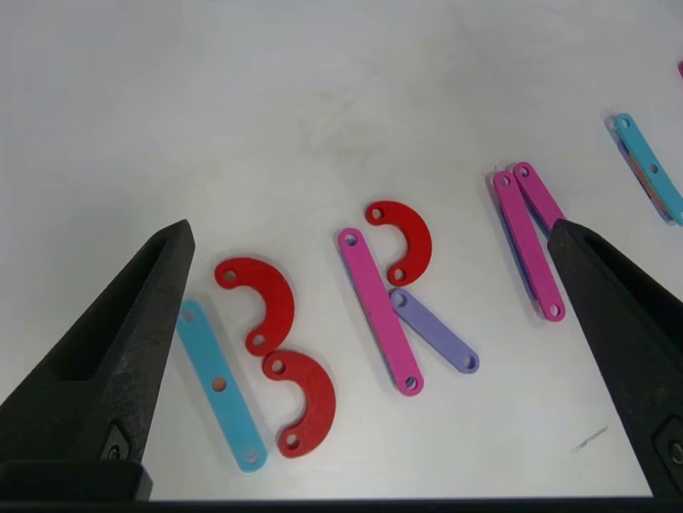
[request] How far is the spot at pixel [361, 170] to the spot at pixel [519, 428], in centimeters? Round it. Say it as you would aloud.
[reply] Twenty-four centimetres.
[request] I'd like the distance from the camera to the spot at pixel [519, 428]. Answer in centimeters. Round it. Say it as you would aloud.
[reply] Thirty-five centimetres.
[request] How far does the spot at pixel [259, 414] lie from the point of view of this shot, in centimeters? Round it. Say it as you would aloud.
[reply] Thirty-two centimetres.
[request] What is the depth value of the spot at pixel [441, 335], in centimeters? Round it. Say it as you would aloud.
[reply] Thirty-five centimetres.
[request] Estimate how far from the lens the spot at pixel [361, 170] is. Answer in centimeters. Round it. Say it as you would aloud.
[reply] Thirty-seven centimetres.
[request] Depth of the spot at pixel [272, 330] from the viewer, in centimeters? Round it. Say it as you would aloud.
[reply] Thirty-two centimetres.
